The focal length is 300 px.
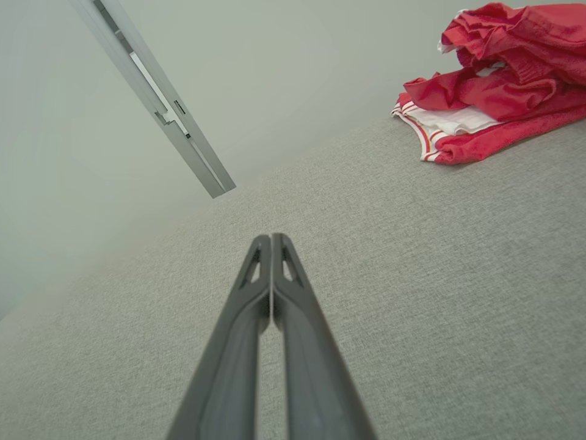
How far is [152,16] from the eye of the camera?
583mm

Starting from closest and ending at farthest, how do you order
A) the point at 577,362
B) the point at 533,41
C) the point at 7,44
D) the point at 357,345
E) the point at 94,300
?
1. the point at 577,362
2. the point at 357,345
3. the point at 533,41
4. the point at 94,300
5. the point at 7,44

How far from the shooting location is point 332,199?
0.327m

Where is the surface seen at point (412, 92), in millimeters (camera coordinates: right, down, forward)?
(135, -144, 354)

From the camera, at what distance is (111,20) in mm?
581

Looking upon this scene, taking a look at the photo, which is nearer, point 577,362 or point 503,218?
point 577,362

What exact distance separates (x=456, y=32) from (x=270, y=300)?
0.365m

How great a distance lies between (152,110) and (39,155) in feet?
1.070

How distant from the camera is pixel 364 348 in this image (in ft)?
0.652

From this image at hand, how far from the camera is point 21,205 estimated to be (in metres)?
0.754

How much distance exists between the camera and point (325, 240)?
0.926 ft

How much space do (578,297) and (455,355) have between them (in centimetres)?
7.3

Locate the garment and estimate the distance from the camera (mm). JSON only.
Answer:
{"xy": [517, 74], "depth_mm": 268}

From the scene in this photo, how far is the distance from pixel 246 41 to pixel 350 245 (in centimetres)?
56.5

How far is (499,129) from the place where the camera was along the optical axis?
0.286 metres

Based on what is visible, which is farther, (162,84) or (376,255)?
(162,84)

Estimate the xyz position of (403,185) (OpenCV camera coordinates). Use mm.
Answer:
(104, -33, 298)

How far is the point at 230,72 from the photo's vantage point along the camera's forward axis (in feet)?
2.168
